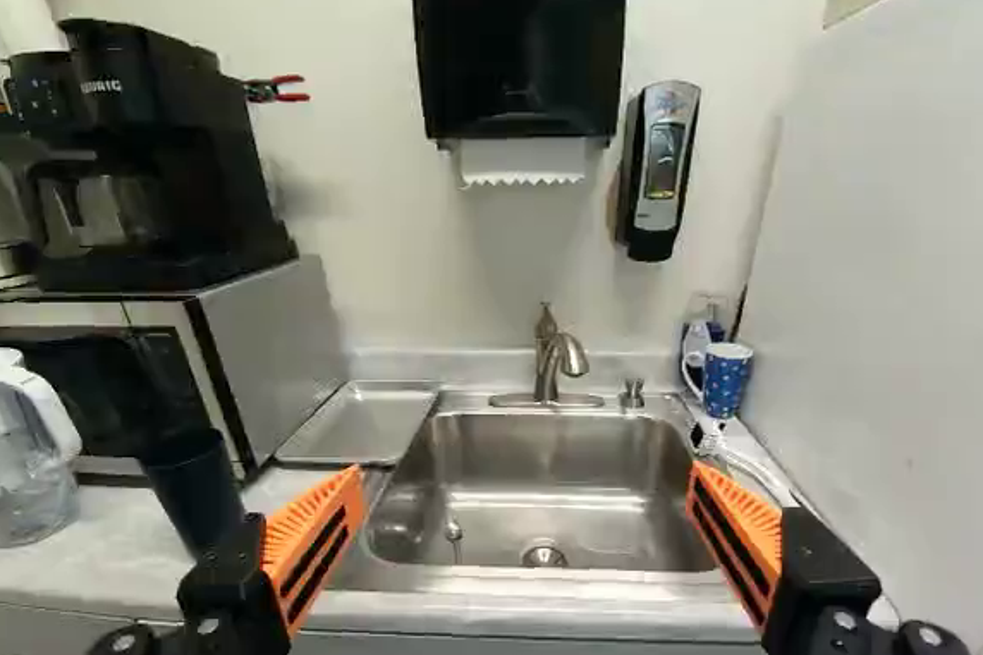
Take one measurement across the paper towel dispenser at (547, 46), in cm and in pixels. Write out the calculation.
Physical span ≈ 26.2 cm
Edge pixels: (418, 46), (622, 46)
Span in pixels = 622 - 418 = 204 px
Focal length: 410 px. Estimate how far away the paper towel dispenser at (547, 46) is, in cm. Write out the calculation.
Distance from the camera = focal length * physical span / span in pixels = 410 * 26.2 / 204 = 52.7 cm
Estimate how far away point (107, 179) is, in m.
0.544
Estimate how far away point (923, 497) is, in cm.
40.3
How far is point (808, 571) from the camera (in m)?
0.111
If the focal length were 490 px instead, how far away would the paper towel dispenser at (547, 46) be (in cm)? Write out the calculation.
Distance from the camera = focal length * physical span / span in pixels = 490 * 26.2 / 204 = 62.9 cm
